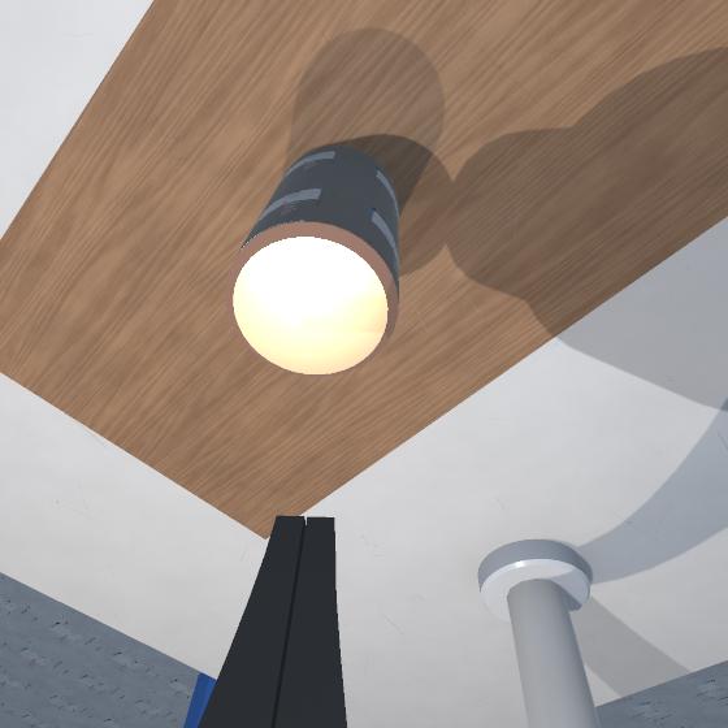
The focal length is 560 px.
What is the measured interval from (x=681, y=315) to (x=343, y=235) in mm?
248

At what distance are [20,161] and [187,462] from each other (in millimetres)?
227

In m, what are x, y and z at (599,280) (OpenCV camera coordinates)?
(0.138, -0.049, 0.327)

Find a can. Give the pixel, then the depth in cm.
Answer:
[320, 267], 19.9 cm

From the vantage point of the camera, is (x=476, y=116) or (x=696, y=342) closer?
(x=476, y=116)

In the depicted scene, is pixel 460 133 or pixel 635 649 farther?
pixel 635 649

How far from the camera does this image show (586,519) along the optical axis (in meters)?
0.443

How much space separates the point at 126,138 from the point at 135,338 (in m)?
0.127

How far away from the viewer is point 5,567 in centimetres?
51.6

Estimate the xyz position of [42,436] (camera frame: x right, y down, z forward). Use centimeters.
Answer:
(-24.3, 5.4, 42.2)

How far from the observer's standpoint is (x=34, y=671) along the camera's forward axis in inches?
72.57

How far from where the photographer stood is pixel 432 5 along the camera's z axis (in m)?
0.256

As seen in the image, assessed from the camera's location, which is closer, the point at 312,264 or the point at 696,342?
the point at 312,264

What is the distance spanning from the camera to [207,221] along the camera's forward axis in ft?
1.047

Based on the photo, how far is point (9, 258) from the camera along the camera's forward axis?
13.30 inches

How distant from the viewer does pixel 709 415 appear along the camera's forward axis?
1.249 feet

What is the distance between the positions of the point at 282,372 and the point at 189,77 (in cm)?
18.0

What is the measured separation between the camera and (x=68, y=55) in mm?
277
